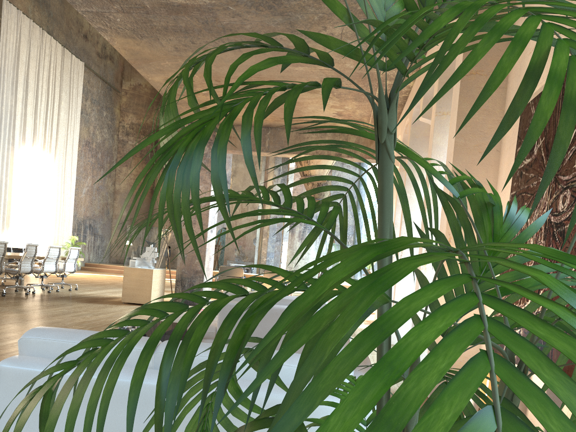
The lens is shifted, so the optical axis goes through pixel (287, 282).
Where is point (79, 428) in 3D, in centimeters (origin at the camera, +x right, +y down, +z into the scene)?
(-71, 50, 169)

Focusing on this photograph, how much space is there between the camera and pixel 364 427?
1.60 m

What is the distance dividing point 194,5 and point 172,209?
5.84 metres

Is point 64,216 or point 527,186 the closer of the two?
point 527,186

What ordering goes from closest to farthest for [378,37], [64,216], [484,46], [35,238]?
[484,46] < [378,37] < [35,238] < [64,216]

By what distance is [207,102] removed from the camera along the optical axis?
70cm

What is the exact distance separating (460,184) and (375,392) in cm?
66

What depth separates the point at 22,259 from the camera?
9630 millimetres

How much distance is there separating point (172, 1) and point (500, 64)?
6118 mm

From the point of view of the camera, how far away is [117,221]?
2.26 ft

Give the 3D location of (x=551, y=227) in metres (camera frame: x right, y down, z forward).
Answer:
(1.50, -0.32, 2.82)

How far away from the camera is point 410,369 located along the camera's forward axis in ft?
2.48

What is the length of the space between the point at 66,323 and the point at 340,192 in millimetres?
11518

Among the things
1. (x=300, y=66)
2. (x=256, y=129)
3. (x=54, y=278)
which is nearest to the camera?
(x=256, y=129)

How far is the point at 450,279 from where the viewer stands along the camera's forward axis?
14.2 inches

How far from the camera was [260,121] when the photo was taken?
23.7 inches

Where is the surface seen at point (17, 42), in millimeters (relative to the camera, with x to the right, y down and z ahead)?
(-8978, -7968, 16386)

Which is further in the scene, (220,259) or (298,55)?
(220,259)

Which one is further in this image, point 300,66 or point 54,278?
point 54,278

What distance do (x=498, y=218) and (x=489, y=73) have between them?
3920 mm

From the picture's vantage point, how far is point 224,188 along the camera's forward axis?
60cm

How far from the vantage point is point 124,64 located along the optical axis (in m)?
24.5

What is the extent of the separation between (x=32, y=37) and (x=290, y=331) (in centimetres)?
2077
